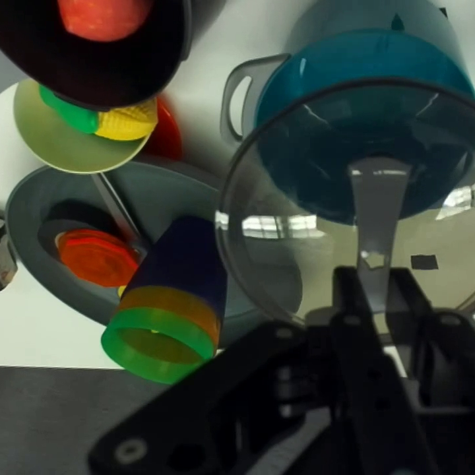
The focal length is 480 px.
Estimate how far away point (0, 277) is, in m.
0.447
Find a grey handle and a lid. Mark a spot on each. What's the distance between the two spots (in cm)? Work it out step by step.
Grey handle: pixel (259, 68), depth ≈ 22.5 cm
Lid: pixel (388, 160), depth ≈ 14.8 cm
Gap in the image plane ≈ 7.0 cm
Depth gap = 22.5 − 14.8 = 7.7 cm
Straight-line distance = √(gap in the image plane² + depth gap²) = √(7.0² + 7.7²) = 10.4 cm
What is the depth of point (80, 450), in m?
0.984
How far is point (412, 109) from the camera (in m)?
0.143
